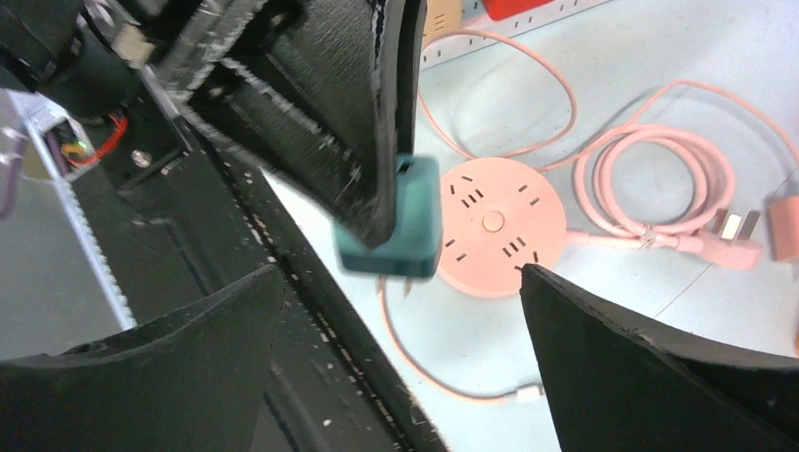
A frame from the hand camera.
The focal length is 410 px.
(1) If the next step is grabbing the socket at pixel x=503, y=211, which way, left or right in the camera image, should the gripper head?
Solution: right
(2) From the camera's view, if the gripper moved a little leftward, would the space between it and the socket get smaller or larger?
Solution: larger
